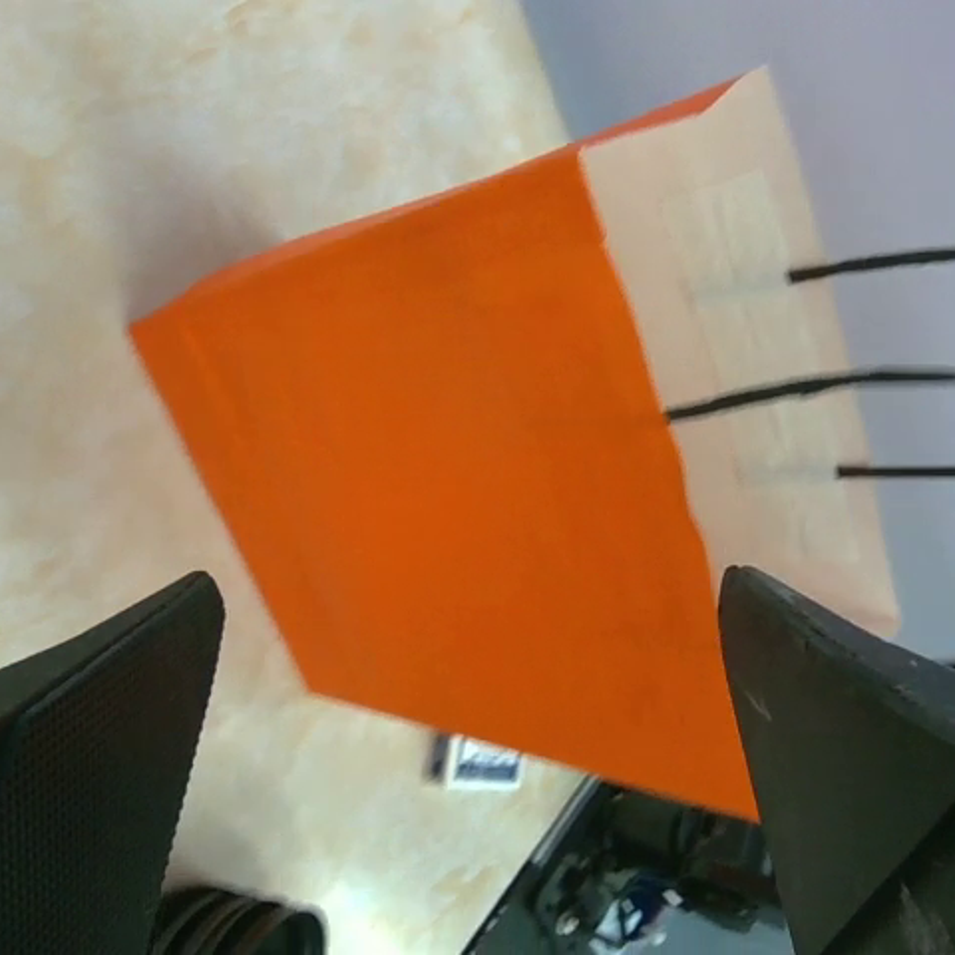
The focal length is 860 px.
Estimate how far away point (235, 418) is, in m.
0.372
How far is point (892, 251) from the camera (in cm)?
60.5
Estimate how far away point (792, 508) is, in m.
0.337
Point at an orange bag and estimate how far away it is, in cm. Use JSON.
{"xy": [422, 369], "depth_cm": 28.0}
